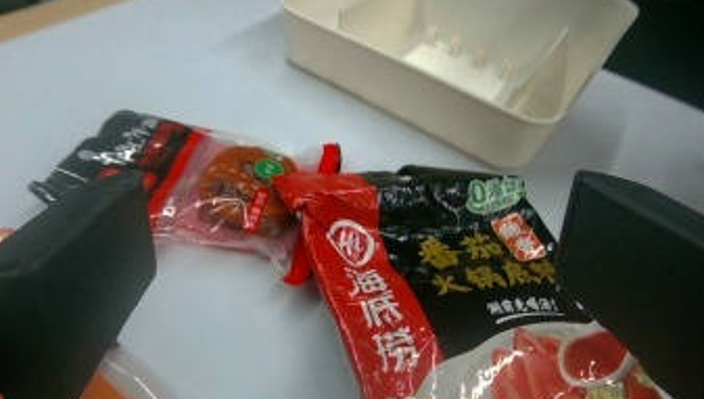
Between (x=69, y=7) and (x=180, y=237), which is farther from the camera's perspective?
(x=69, y=7)

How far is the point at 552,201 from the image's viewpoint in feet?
1.057

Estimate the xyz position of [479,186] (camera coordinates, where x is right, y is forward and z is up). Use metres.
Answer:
(0.075, 0.273, 0.007)

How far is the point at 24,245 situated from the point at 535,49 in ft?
1.331

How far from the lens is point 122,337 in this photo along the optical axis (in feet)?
0.663

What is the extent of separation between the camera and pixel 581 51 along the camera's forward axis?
1.197 ft

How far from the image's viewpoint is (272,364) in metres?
0.207

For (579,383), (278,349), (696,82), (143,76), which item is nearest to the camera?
(579,383)

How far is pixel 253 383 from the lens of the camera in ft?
0.656

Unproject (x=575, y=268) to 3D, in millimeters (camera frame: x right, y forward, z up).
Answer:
(42, 88, -13)

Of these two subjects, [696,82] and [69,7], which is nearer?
[69,7]

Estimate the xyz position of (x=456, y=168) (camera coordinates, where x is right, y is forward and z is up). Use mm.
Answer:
(74, 328, 22)

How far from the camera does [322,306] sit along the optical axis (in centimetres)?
23.3

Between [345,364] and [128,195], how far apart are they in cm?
14.6

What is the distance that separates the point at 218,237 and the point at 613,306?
196mm

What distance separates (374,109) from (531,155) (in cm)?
11.9

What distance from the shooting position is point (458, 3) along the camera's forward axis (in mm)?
400

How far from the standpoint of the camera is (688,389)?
0.068m

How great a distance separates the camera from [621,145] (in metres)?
0.385

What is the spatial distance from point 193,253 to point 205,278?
0.018 meters

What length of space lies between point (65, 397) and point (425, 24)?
0.425m

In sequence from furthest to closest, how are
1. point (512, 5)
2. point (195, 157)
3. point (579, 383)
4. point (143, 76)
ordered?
point (512, 5) → point (143, 76) → point (195, 157) → point (579, 383)

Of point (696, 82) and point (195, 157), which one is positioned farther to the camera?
point (696, 82)
